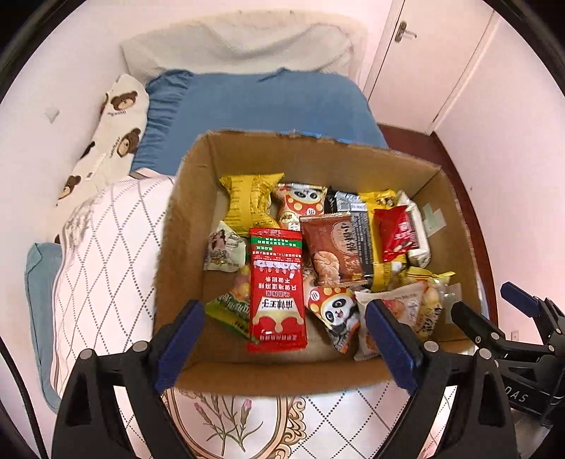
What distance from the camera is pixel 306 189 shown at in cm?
26.1

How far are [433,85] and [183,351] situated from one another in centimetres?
202.7

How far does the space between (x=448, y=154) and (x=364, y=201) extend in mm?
2027

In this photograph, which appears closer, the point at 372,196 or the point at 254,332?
the point at 254,332

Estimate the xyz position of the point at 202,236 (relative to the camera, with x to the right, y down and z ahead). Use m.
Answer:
(-0.087, -0.006, 0.234)

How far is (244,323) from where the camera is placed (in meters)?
0.205

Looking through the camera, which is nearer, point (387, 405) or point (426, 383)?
point (426, 383)

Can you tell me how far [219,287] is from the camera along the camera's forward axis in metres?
0.231

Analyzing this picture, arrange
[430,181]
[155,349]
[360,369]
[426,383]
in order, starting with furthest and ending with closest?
[430,181] → [360,369] → [155,349] → [426,383]

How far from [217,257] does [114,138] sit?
969 millimetres

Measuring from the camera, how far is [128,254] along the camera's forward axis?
247 millimetres

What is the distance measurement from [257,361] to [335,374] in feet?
0.276

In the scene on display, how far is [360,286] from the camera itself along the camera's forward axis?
216mm

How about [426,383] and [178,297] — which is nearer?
[426,383]

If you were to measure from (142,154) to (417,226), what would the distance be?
97.8 cm

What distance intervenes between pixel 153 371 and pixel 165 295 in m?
0.106

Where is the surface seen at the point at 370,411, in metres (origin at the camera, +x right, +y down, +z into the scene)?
(0.116, 0.218, 0.198)

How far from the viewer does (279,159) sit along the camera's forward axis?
0.804ft

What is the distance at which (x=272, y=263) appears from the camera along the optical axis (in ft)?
0.707

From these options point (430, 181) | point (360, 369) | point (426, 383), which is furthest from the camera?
point (430, 181)

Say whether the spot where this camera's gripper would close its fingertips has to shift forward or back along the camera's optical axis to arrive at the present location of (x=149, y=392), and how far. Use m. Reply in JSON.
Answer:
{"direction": "back", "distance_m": 0.082}

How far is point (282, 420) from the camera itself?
19.8cm

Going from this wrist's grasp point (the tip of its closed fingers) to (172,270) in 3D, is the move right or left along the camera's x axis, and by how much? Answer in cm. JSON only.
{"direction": "left", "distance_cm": 9.2}

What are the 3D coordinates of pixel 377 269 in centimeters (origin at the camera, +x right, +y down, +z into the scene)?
(10.5, 2.9, 21.8)

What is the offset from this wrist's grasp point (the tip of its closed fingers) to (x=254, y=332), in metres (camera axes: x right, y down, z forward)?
(-0.023, 0.048, 0.056)

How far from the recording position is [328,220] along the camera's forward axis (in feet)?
0.773

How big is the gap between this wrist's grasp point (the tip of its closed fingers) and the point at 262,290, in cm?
7.4
